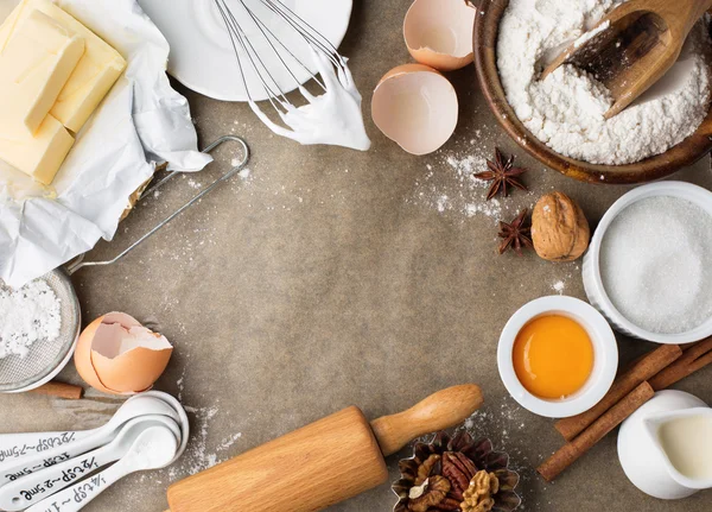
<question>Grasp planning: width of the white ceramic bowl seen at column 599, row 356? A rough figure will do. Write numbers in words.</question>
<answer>two inches</answer>
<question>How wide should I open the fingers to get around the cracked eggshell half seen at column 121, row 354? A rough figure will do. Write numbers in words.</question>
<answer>two inches</answer>
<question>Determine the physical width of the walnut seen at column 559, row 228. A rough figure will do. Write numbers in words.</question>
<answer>one inch</answer>
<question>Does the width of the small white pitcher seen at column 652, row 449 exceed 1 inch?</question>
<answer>yes</answer>
